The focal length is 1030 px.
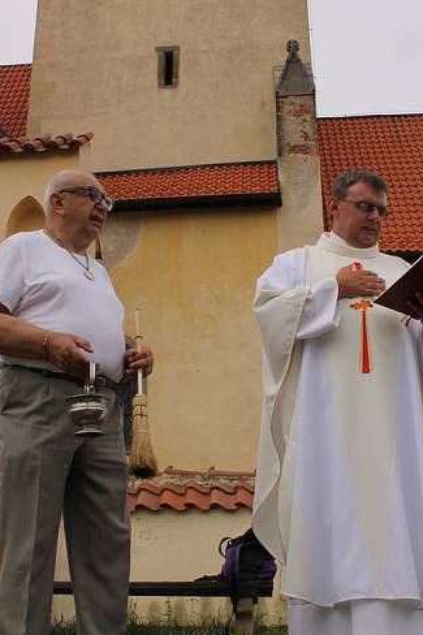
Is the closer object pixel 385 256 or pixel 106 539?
pixel 106 539

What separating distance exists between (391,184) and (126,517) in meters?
13.8

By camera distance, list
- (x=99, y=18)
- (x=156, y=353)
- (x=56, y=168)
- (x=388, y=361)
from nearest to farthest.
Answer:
(x=388, y=361) → (x=56, y=168) → (x=156, y=353) → (x=99, y=18)

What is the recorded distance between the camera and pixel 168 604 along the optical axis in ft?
30.0

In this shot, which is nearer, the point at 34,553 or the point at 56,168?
the point at 34,553

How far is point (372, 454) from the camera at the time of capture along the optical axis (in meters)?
4.67

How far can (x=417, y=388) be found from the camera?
16.2ft

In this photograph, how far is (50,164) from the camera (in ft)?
33.8

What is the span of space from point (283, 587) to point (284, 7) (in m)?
14.9

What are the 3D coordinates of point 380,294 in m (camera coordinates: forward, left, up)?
(4.87, -0.79, 0.11)

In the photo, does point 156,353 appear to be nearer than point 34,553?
No

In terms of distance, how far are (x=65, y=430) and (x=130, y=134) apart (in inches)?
544

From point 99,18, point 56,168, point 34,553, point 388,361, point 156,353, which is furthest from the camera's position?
point 99,18

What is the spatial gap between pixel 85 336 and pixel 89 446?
1.55 ft

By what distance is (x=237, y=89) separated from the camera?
17.7 metres

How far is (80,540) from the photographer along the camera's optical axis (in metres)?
4.34

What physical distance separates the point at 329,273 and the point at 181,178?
11.3 m

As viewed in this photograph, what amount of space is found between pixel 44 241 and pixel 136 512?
5564mm

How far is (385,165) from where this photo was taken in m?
18.2

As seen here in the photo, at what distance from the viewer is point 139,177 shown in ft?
54.7

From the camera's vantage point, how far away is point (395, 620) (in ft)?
14.3

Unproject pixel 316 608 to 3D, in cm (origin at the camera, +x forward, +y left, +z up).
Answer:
(452, -47, -129)

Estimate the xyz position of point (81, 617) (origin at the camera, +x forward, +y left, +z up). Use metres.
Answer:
(4.26, 0.55, -1.26)
